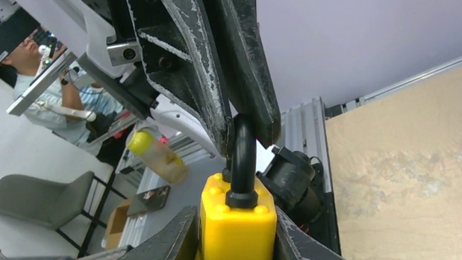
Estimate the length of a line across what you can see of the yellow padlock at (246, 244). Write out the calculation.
True size: about 2.3 cm
Edge pixels: (200, 244), (273, 244)
Apparent size = 273 - 200 = 73 px
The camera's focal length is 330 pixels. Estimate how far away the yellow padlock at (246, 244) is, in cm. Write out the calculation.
Depth = focal length * true size / apparent size = 330 * 2.3 / 73 = 10.4 cm
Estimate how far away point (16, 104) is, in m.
1.052
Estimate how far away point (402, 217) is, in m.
0.473
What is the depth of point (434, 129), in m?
0.530
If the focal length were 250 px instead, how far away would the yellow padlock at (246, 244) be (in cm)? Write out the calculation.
Depth = focal length * true size / apparent size = 250 * 2.3 / 73 = 7.9 cm
